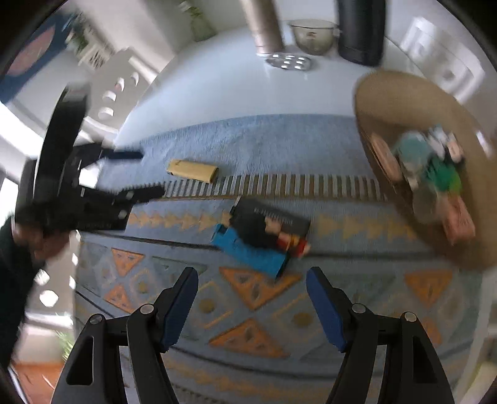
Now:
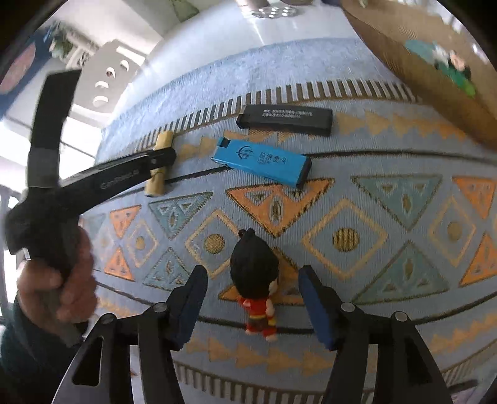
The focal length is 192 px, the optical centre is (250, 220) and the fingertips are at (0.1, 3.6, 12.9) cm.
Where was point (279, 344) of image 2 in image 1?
[248, 379]
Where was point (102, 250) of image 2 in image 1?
[103, 279]
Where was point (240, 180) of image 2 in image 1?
[231, 262]
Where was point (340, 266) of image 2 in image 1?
[297, 336]
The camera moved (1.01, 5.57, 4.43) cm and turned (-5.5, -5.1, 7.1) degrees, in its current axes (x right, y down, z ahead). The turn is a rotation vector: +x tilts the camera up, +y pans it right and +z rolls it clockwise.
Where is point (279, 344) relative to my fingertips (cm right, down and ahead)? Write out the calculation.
Match in image 1: (248, 379)
Lens distortion: too large to triangulate
Depth ≈ 11.4 cm
Right of the camera ≈ 2.0 cm
Down from the camera ≈ 8.7 cm
From the fingertips = (right, down, depth) - fingertips = (2.0, 8.7, 11.4) - (0.1, 3.6, 12.9) = (1.9, 5.1, -1.5) cm
Between the fingers? no
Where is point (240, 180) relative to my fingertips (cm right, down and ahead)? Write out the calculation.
Match in image 1: (231, 262)
Lens distortion: small
Corrected for the turn = (231, 262) rotated by (5.5, 5.1, -7.1) degrees = (252, 244)
Shift in y = 244 - 180 = 64 px
Pixels from centre = 244 - 220 = 24 px
Depth = (focal length * move down - pixels from centre * move ahead) / shift = (192 * 5.57 - 24 * 4.43) / 64 = (1069.44 - 106.32) / 64 = 963.12 / 64 = 15.0 cm
Right of the camera = (x - centre x) * depth / focal length = (240 - 250) * 15.0 / 192 = -0.8 cm
Down from the camera = (y - centre y) * depth / focal length = (180 - 220) * 15.0 / 192 = -3.1 cm
From the fingertips = (right, down, depth) - fingertips = (-0.8, -3.1, 15.0) - (0.1, 3.6, 12.9) = (-0.9, -6.7, 2.1) cm
Between the fingers? no
